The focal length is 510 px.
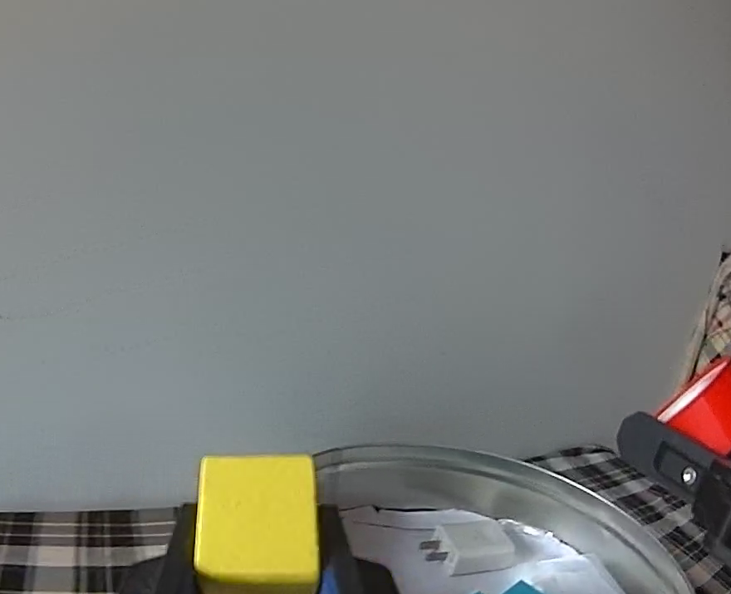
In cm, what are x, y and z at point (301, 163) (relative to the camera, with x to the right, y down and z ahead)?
(-4.1, -9.4, 34.5)

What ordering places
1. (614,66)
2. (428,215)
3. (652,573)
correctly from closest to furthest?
(652,573) → (428,215) → (614,66)

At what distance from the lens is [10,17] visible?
0.237 m

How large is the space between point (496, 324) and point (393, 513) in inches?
7.67

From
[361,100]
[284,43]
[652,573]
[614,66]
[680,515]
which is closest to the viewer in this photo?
[652,573]

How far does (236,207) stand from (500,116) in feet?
0.793

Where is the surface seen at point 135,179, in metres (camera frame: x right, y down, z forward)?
(-0.141, -0.080, 0.297)

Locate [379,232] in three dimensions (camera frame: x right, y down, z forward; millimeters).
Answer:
(11, -49, 382)

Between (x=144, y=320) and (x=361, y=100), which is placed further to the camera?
(x=361, y=100)

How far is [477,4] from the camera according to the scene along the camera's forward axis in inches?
15.10

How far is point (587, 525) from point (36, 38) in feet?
1.622

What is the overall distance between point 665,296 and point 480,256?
13.66 inches

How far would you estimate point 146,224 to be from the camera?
0.304m

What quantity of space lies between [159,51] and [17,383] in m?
0.242

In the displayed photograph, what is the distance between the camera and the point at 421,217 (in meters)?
0.396

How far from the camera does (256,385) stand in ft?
1.168

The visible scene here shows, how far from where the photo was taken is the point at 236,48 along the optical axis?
12.18 inches

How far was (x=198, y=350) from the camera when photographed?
13.10 inches

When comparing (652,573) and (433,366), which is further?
(433,366)

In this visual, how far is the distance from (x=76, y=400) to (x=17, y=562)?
118 mm

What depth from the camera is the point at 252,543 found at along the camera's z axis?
0.292 feet

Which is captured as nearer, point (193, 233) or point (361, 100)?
point (193, 233)

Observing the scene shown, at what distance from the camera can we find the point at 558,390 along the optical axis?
0.521 m
